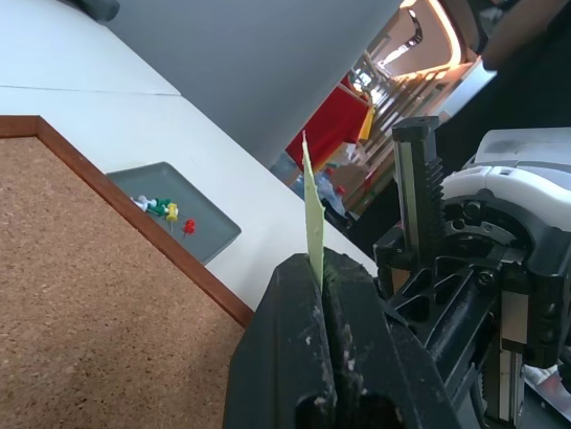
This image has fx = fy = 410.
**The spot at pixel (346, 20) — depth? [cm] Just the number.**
94.8

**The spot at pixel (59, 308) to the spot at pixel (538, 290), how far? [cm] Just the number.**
17.4

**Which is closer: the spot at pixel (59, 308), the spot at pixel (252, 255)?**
spot at pixel (59, 308)

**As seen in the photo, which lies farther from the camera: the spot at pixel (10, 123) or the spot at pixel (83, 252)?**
spot at pixel (10, 123)

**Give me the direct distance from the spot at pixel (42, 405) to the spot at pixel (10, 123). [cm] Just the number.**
17.8

